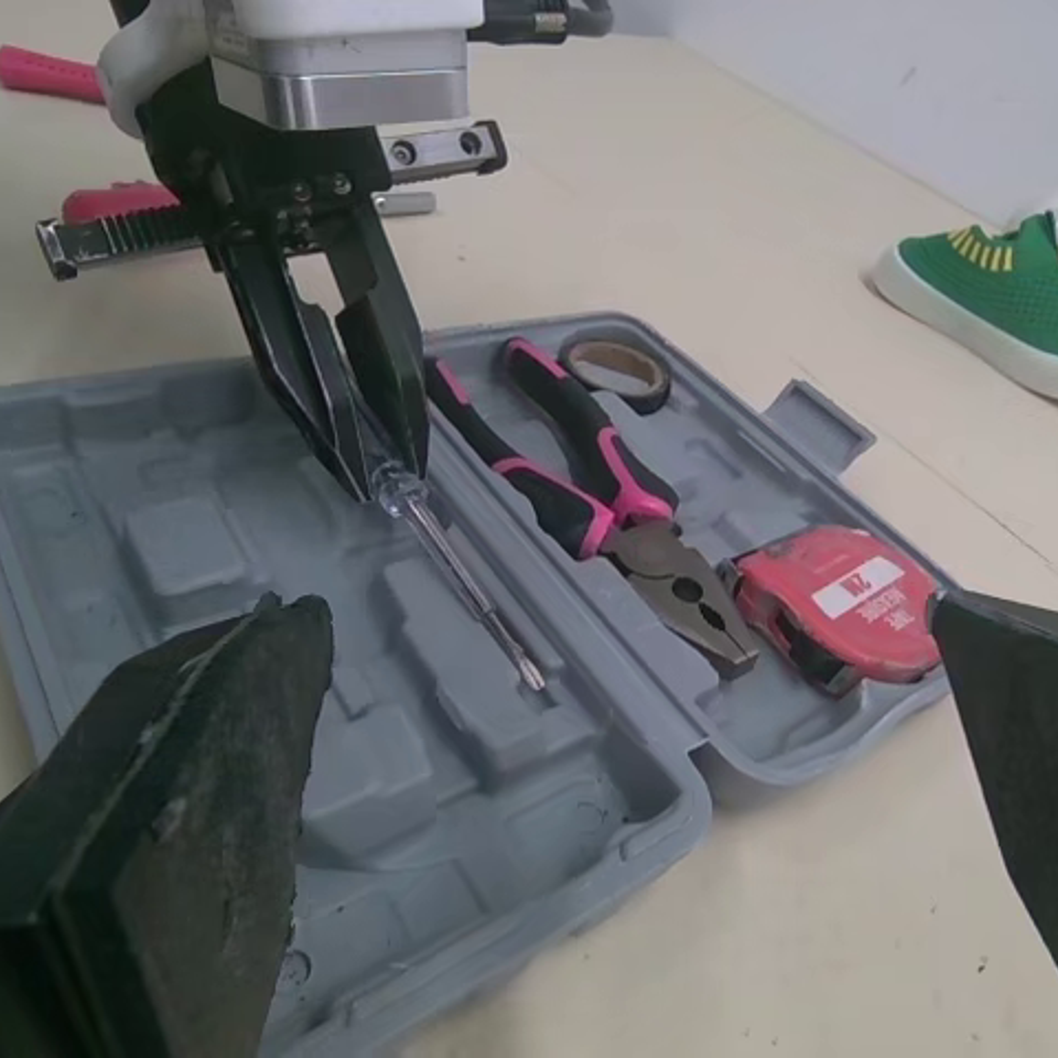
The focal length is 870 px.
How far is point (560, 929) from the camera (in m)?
0.159
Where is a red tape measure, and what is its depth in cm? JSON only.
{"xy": [838, 607], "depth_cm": 24.6}
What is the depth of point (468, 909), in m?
0.169
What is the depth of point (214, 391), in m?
0.254
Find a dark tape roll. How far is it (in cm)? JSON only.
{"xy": [616, 364], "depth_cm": 33.5}
